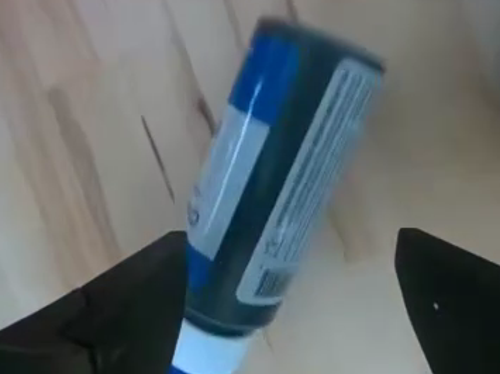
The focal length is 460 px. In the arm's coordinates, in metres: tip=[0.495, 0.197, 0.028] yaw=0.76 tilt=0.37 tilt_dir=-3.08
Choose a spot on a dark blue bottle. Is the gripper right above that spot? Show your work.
Dark blue bottle: pixel (275, 180)
Spot straight below the gripper: (303, 243)
Offset right in the picture ~ -0.006 m
Offset up in the picture ~ 0.017 m
Picture right, in the arm's axes = (cos(yaw), sin(yaw)) = (cos(0.76), sin(0.76)) = (0.725, 0.689)
Picture up, in the arm's axes = (-sin(yaw), cos(yaw)) = (-0.689, 0.725)
Move = offset right * picture right + offset up * picture up = -0.006 * (0.725, 0.689) + 0.017 * (-0.689, 0.725) = (-0.016, 0.008) m
New position = tip + move = (0.495, 0.197) + (-0.016, 0.008) = (0.479, 0.205) m
Distance to move = sqrt((-0.016)**2 + 0.008**2) = 0.018 m
Lined up (within 0.02 m)? 0.018 < 0.02, so yes
